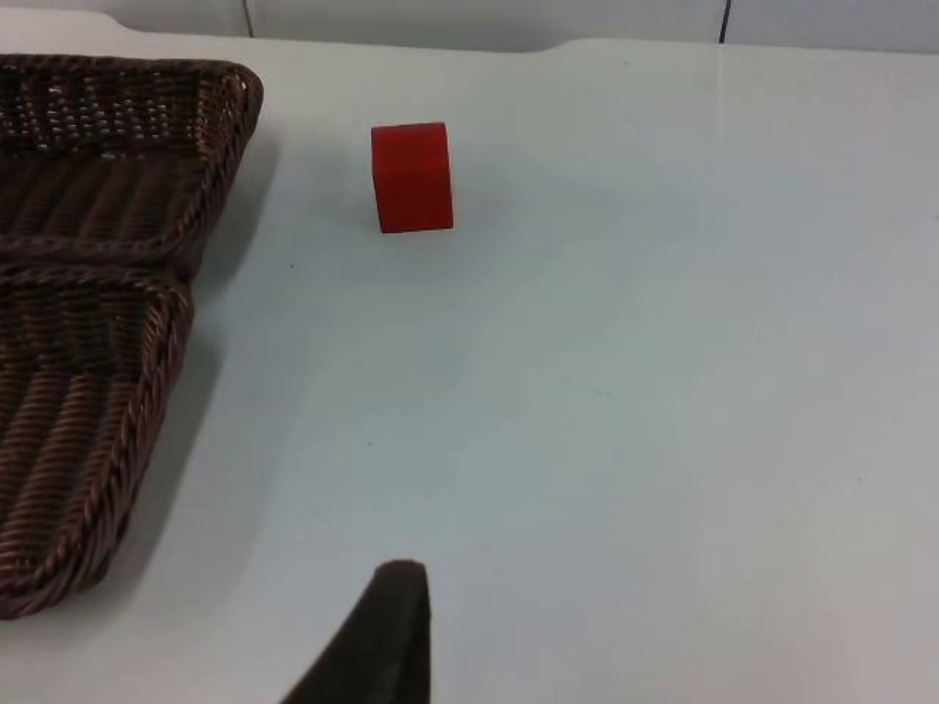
**Question:** Width of the red cube at (408,153) greater than 3cm? Yes or no?
**Answer:** yes

**Question:** What's your best estimate of how long the red cube at (408,153) is?
**Answer:** 6.7cm

**Question:** Which one is more distant from the lens: the red cube at (408,153) or the basket at (93,336)?
**Answer:** the red cube

